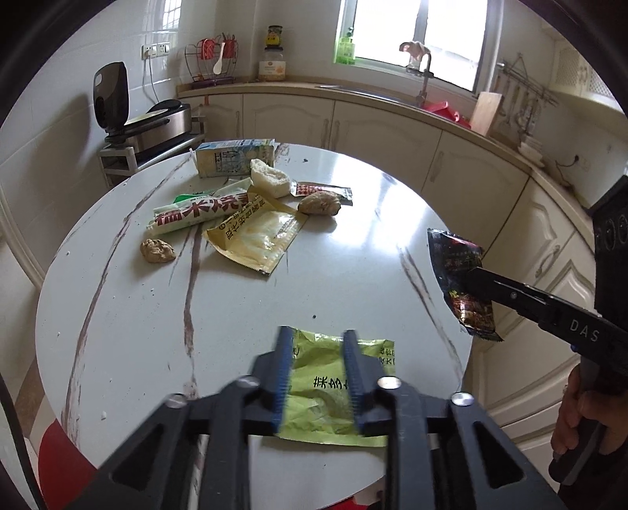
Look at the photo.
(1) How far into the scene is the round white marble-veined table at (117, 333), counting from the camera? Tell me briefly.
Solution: Estimated at 6.5 inches.
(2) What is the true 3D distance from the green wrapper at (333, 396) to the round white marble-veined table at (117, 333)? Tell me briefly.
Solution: I'd say 7.4 inches.
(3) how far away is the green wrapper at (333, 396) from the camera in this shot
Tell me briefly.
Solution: Looks like 5.5 inches.
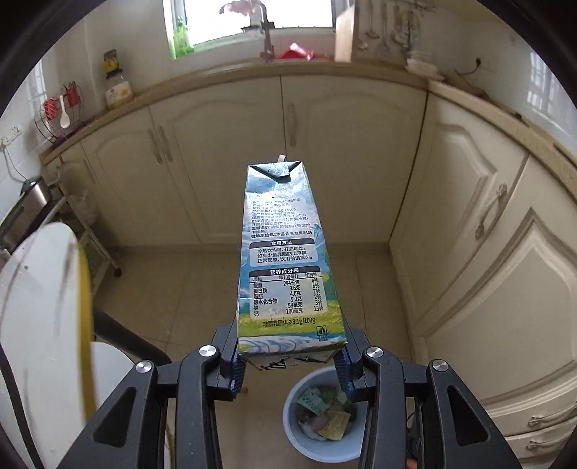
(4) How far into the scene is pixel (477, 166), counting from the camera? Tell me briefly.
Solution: Estimated at 16.8 inches.
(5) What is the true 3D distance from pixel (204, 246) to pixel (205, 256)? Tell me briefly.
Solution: I'd say 5.0 inches.
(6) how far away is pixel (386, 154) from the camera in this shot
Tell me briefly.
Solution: Looks like 22.8 inches.
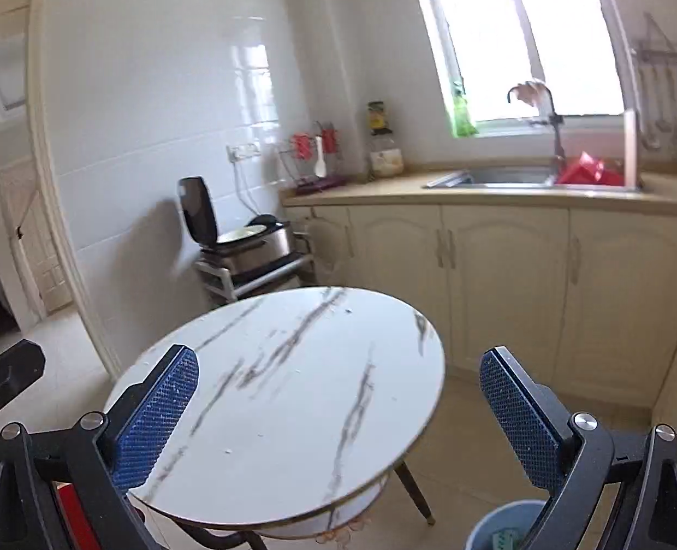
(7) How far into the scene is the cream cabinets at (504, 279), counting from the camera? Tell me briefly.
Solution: Estimated at 39.3 inches.
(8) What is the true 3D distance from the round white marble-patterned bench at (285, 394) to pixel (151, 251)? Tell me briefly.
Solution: I'd say 42.2 inches.
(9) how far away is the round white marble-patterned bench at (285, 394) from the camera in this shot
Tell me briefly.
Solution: Looks like 17.4 inches.
